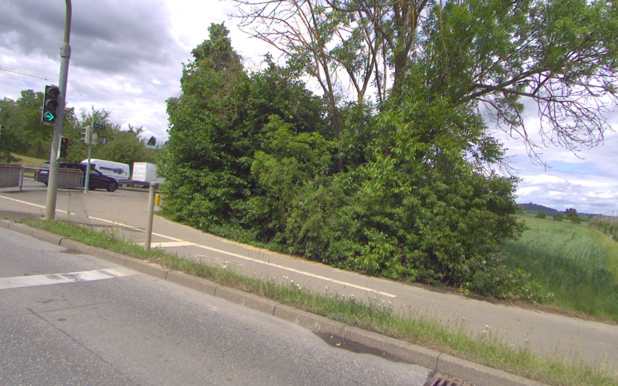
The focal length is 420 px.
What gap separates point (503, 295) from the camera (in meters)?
9.45

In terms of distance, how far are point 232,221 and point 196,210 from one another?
119 cm

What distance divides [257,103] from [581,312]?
33.8 feet

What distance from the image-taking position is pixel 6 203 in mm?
13290

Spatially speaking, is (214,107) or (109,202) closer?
(214,107)

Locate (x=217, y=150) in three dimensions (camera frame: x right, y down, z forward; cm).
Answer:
(-307, -136, 1408)

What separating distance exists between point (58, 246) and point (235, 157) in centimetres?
694

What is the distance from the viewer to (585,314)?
917cm

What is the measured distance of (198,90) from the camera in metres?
15.4

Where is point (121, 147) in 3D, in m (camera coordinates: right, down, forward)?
(-20.87, -4.91, 46.69)

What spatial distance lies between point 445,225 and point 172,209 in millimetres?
9453

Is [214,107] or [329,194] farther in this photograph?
[214,107]

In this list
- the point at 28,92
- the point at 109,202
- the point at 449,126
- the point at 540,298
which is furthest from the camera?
the point at 28,92

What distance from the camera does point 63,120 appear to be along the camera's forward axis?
10011 mm

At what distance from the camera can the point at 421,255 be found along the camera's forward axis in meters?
9.81

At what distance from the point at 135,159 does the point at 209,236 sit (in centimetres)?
3889

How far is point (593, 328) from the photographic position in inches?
318

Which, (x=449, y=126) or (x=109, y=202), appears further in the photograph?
(x=109, y=202)

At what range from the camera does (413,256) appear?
999 centimetres

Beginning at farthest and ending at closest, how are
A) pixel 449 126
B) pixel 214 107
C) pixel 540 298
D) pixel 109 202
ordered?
1. pixel 109 202
2. pixel 214 107
3. pixel 449 126
4. pixel 540 298

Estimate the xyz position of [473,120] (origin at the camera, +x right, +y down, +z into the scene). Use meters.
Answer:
(4.77, -2.02, 12.05)

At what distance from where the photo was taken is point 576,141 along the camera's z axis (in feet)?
35.2

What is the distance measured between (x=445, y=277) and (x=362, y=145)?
13.7 feet
